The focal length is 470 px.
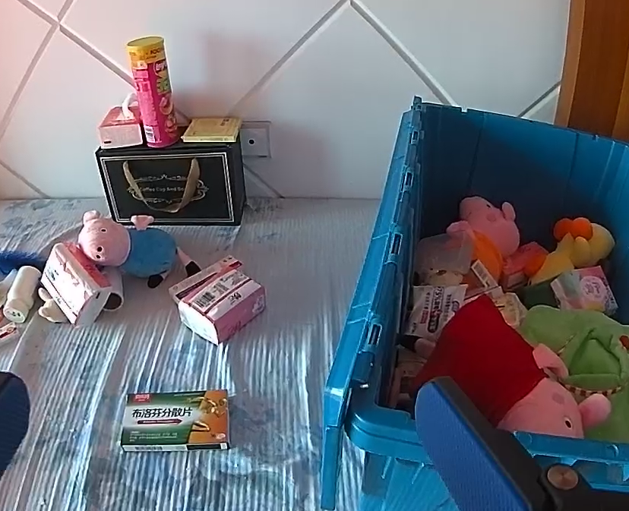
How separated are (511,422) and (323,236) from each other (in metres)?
0.62

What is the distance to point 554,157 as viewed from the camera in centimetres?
69.1

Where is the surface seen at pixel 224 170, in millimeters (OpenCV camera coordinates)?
(-169, -163, 872)

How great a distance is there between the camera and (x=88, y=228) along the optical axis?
72.3cm

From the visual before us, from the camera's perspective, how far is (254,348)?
705 mm

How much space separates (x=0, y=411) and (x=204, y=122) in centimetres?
88.7

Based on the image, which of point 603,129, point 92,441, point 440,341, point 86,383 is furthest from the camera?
point 603,129

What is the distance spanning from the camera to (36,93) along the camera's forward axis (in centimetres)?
88.3

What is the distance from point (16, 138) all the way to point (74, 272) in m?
0.55

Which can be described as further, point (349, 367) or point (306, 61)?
point (306, 61)

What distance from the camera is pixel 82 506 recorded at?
0.48 meters

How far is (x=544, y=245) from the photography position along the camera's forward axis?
2.529 ft

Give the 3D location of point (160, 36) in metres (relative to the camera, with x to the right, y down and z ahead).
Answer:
(-0.289, -0.438, 0.819)

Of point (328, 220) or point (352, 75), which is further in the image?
point (328, 220)

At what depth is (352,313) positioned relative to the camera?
35.4 cm

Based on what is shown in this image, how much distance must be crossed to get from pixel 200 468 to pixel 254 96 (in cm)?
69.5

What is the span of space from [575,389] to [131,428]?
1.779 feet

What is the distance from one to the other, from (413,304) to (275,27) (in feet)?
1.92

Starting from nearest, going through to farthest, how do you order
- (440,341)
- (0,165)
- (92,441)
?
(440,341)
(92,441)
(0,165)

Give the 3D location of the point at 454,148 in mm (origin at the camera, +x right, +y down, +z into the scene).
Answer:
(235, -171, 734)

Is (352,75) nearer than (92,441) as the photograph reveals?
No

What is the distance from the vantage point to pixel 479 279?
63.9 centimetres

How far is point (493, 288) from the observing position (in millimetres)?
611
